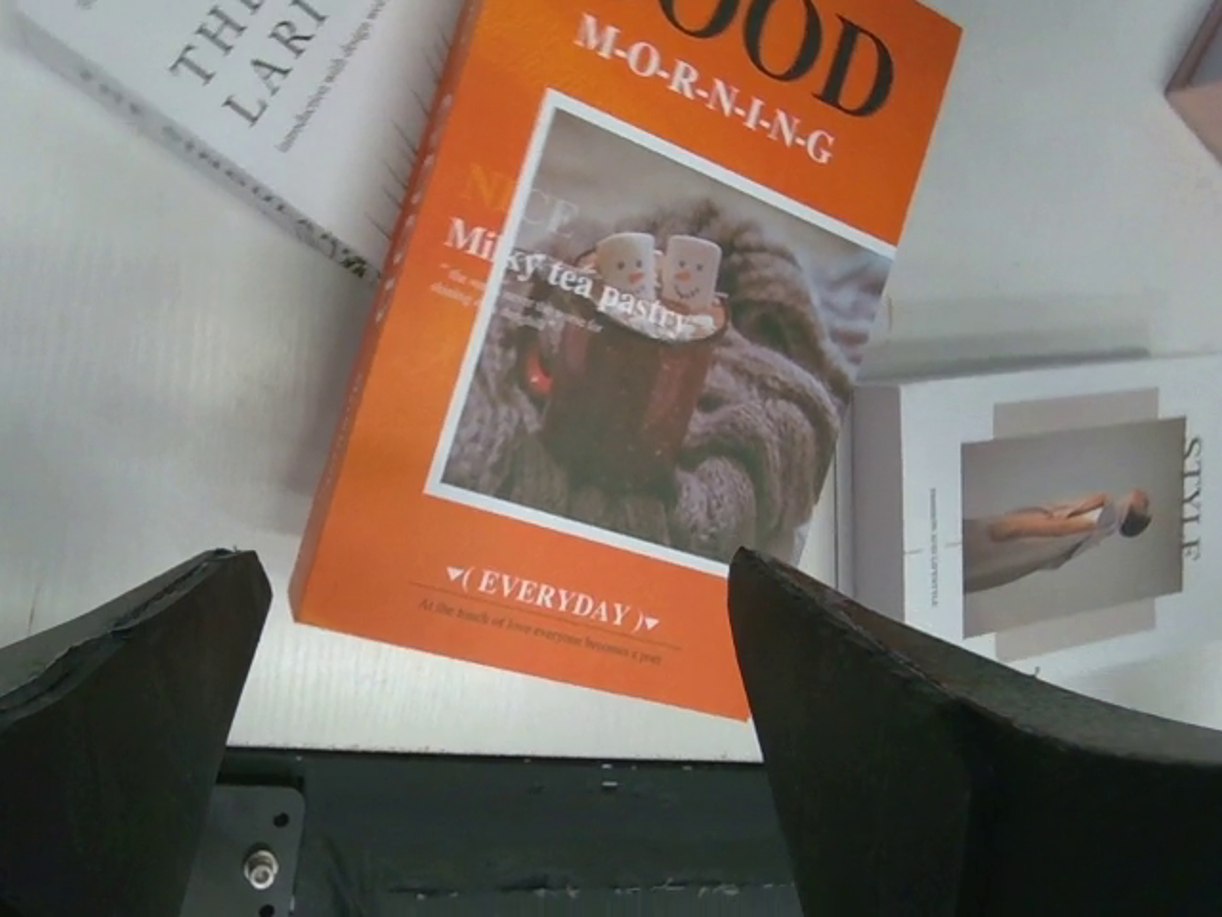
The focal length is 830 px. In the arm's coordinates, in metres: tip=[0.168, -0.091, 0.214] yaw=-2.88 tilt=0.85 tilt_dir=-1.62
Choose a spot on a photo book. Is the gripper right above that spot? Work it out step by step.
Photo book: at (1039, 476)
Spot straight below the gripper: (372, 499)
Offset right in the picture ≈ 0.328 m
Offset up in the picture ≈ -0.005 m (measured in the arm's xy plane; from this camera angle, the point appears above the landing spot)
Picture right, in the arm's axes = (cos(yaw), sin(yaw)) = (cos(-2.88), sin(-2.88)) = (-0.966, -0.259)
Picture up, in the arm's axes = (-sin(yaw), cos(yaw)) = (0.259, -0.966)
Move = offset right × picture right + offset up × picture up = 0.328 × (-0.966, -0.259) + (-0.005) × (0.259, -0.966) = (-0.318, -0.080) m
Goal = tip + move = (0.168, -0.091) + (-0.318, -0.080) = (-0.150, -0.171) m
Distance to move = √((-0.318)² + (-0.080)²) = 0.328 m
Lined up (within 0.02 m)? 0.328 ≥ 0.02, so no
